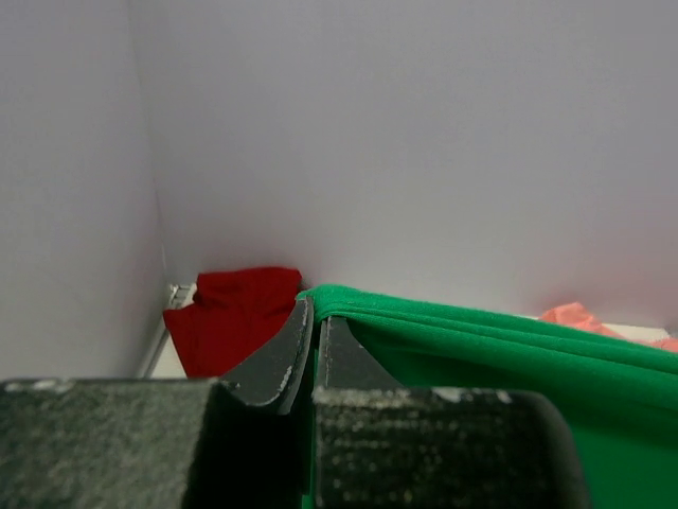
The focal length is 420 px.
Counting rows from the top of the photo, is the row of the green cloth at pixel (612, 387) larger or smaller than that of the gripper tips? larger
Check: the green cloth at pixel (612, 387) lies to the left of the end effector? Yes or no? no
